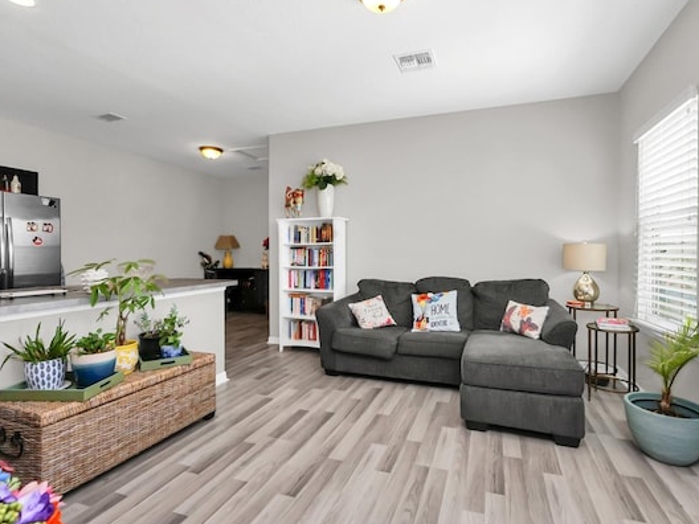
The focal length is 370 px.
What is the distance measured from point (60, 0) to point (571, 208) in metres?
4.35

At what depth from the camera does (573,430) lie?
2.18 meters

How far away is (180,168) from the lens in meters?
6.70

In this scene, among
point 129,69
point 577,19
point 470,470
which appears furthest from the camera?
point 129,69

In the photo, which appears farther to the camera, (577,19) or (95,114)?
(95,114)

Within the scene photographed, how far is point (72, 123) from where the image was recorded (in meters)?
4.47

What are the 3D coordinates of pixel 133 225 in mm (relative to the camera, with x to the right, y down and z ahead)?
(-3317, -560, 5814)

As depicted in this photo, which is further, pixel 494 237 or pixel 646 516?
pixel 494 237

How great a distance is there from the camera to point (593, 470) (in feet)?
6.37

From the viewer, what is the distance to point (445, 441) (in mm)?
2300

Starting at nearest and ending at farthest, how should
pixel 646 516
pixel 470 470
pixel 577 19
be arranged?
pixel 646 516 → pixel 470 470 → pixel 577 19

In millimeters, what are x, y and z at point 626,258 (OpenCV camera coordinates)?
(2590, -31, 3315)

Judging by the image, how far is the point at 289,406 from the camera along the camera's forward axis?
2844mm

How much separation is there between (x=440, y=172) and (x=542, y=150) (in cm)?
105

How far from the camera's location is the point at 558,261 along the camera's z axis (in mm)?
3691

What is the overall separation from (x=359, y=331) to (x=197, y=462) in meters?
1.73

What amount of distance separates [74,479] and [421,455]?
177cm

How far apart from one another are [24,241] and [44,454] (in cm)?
322

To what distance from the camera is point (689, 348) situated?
195 cm

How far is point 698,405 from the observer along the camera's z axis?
201 centimetres

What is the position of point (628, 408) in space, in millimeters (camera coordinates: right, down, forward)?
(1678, 879, 2131)

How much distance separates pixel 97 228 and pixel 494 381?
547 centimetres

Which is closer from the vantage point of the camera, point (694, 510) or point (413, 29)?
point (694, 510)
